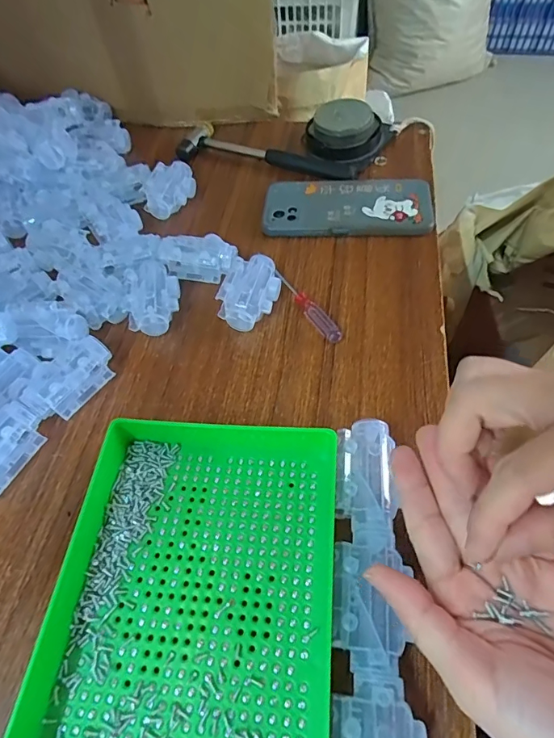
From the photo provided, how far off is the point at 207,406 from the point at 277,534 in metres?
0.113

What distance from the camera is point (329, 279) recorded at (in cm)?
40.3

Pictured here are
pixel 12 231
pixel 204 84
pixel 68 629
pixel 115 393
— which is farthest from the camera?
pixel 204 84

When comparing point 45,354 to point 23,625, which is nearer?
point 23,625

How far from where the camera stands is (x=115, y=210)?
17.30 inches

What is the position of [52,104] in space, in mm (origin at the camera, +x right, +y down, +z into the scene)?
(-251, -295, 500)

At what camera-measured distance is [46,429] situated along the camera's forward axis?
33.5cm

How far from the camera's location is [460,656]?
182 millimetres

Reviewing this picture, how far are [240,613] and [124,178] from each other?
42.0 centimetres

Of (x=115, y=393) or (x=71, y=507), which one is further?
(x=115, y=393)

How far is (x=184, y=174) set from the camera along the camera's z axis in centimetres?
47.7

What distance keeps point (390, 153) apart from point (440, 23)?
4.919 feet

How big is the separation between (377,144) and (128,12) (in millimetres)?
297

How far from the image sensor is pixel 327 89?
0.572 meters

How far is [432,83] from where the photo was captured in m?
1.760

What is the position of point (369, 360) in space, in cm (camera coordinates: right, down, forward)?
(7.3, -0.7, 35.2)

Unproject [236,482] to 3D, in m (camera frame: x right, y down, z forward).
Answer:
(-0.027, 0.074, 0.293)

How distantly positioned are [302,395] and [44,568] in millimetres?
205

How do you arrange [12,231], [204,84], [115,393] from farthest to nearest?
[204,84]
[12,231]
[115,393]

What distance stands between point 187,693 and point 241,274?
0.290m

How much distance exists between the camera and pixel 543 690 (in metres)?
0.168

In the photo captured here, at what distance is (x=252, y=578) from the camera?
25.8cm

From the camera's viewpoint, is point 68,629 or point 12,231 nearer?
point 68,629
